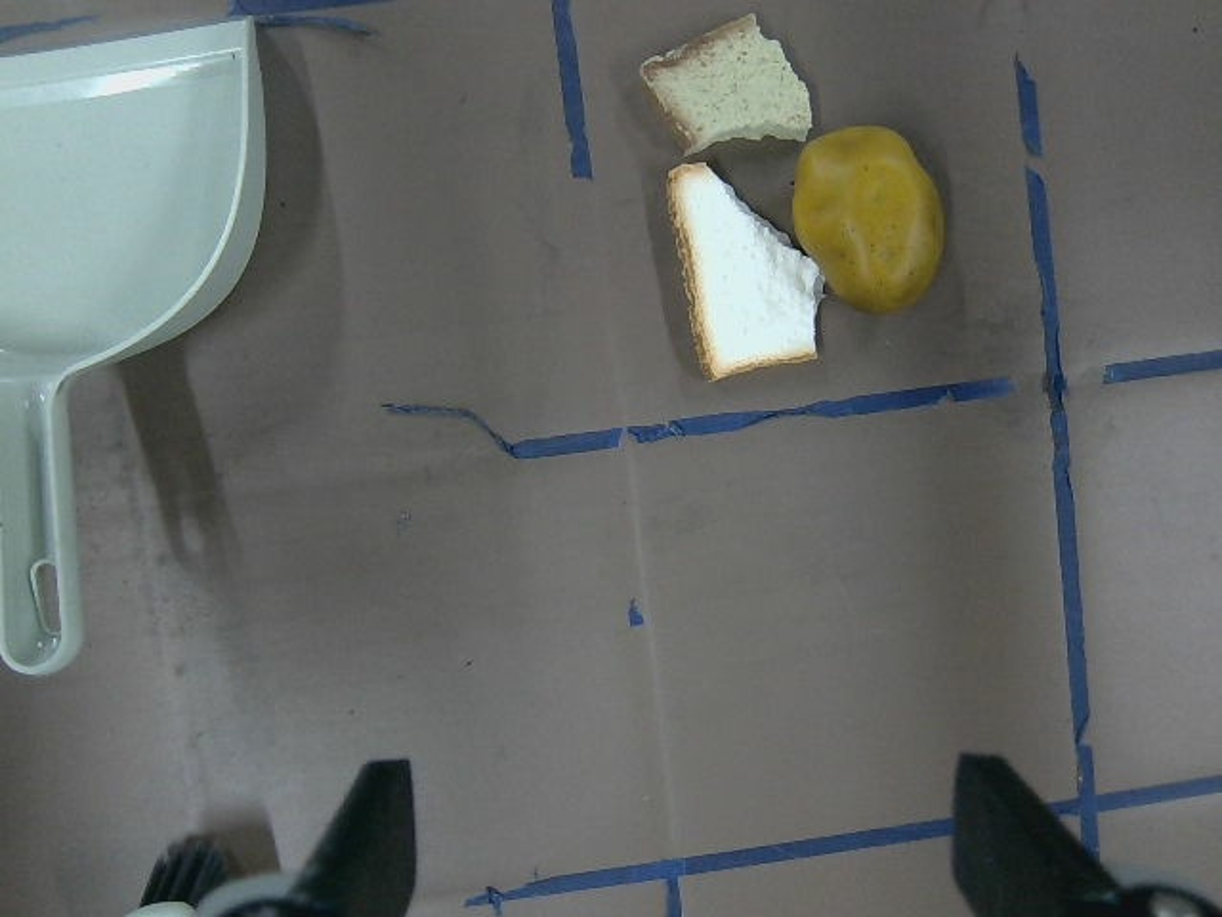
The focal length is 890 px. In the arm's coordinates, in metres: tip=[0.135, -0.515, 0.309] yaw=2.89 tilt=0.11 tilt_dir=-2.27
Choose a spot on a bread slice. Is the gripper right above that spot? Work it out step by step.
Bread slice: pixel (753, 287)
Spot straight below the gripper: (612, 561)
Offset right in the image ≈ 0.074 m
Offset up in the image ≈ 0.140 m
Image right, in the arm's axes = (cos(yaw), sin(yaw)) = (cos(2.89), sin(2.89)) = (-0.969, 0.249)
Image up, in the arm's axes = (-sin(yaw), cos(yaw)) = (-0.249, -0.969)
Move = offset right × image right + offset up × image up = 0.074 × (-0.969, 0.249) + 0.140 × (-0.249, -0.969) = (-0.107, -0.117) m
Target = tip + move = (0.135, -0.515) + (-0.107, -0.117) = (0.028, -0.632) m
Distance to move = √((-0.107)² + (-0.117)²) = 0.159 m
Lined up (within 0.02 m)? 0.159 ≥ 0.02, so no
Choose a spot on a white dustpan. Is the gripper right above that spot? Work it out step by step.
White dustpan: pixel (128, 138)
Spot straight below the gripper: (612, 561)
Offset right in the image ≈ -0.237 m
Offset up in the image ≈ 0.222 m
Image right, in the arm's axes = (cos(yaw), sin(yaw)) = (cos(2.89), sin(2.89)) = (-0.969, 0.249)
Image up, in the arm's axes = (-sin(yaw), cos(yaw)) = (-0.249, -0.969)
Move = offset right × image right + offset up × image up = -0.237 × (-0.969, 0.249) + 0.222 × (-0.249, -0.969) = (0.174, -0.274) m
Target = tip + move = (0.135, -0.515) + (0.174, -0.274) = (0.309, -0.789) m
Distance to move = √(0.174² + (-0.274)²) = 0.325 m
Lined up (within 0.02 m)? 0.325 ≥ 0.02, so no
